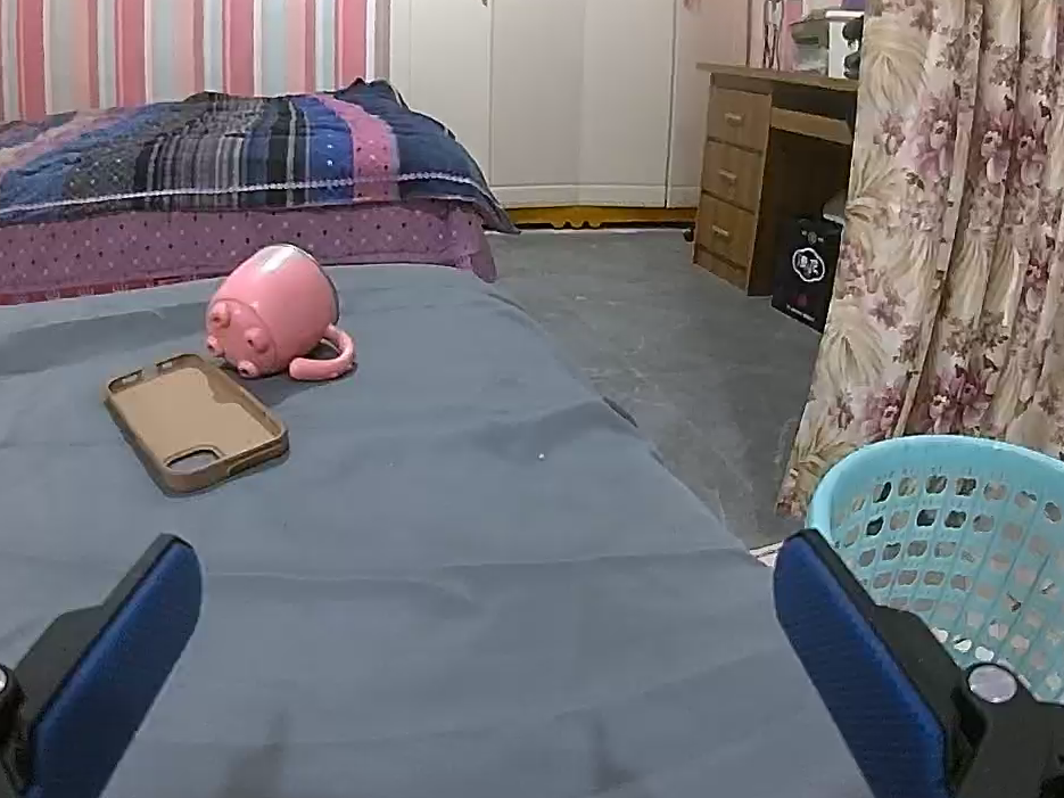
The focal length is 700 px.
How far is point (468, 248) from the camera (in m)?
1.361
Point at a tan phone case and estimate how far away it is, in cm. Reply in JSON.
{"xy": [181, 408], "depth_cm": 40.8}
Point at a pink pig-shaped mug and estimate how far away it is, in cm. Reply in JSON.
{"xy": [275, 305], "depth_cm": 44.0}
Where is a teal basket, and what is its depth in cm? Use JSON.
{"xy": [1040, 572], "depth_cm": 33.3}
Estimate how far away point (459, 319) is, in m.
0.542
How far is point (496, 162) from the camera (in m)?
2.781
